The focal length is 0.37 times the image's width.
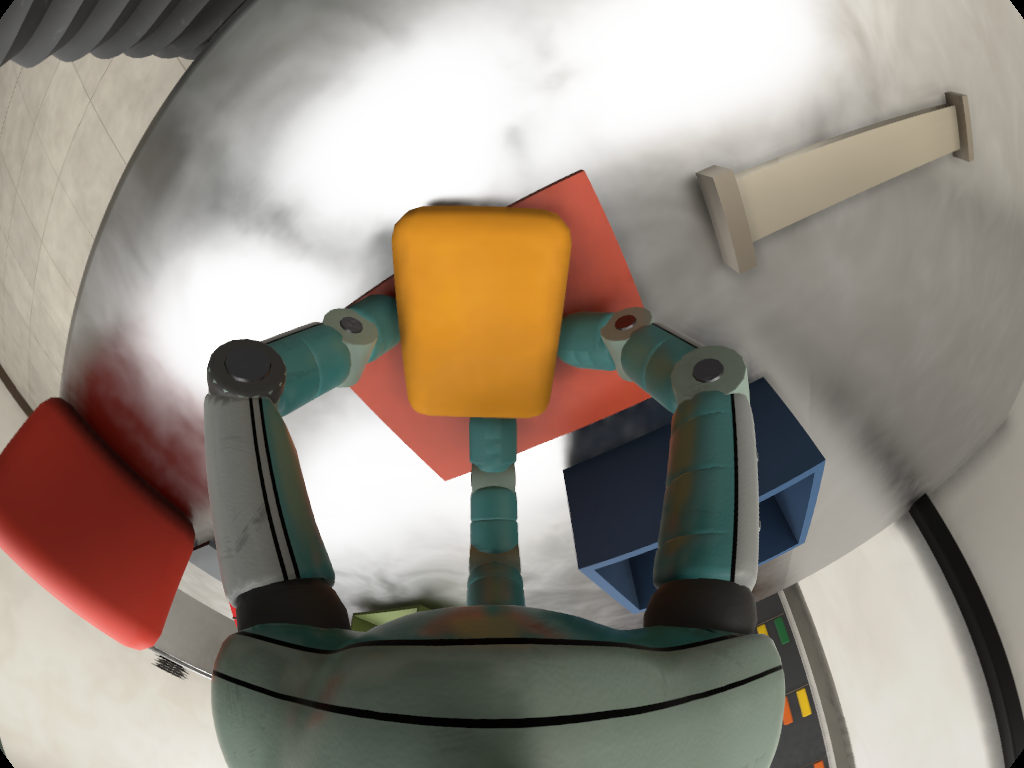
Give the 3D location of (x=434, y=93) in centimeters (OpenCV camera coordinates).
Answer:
(-2.3, -8.5, 8.7)

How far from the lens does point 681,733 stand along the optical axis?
2.2 cm

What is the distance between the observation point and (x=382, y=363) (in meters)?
0.14

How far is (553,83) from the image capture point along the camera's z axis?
86 millimetres

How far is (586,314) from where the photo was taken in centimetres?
11.6

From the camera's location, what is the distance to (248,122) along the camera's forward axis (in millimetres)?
83

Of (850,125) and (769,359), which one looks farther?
(769,359)

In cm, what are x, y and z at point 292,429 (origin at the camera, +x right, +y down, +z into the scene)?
(-10.8, 2.2, 16.4)

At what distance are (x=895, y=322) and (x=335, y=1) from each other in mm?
292

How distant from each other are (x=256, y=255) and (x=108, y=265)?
0.10 m

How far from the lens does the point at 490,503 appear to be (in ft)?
0.43

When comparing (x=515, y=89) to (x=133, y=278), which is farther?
(x=133, y=278)

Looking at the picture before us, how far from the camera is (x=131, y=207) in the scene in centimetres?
8.9

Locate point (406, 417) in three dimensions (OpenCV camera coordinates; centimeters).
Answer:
(-4.4, 1.4, 15.4)

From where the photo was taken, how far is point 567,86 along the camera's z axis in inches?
3.41

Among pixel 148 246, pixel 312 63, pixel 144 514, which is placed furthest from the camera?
pixel 144 514

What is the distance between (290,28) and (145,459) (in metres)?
0.28

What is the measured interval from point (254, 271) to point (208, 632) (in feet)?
8.35

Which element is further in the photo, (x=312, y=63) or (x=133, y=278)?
(x=133, y=278)

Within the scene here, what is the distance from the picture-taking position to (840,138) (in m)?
0.08

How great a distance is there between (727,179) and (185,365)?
0.24 m

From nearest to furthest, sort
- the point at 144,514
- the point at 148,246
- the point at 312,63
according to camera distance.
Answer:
the point at 312,63, the point at 148,246, the point at 144,514

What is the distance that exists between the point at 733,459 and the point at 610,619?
1.267ft
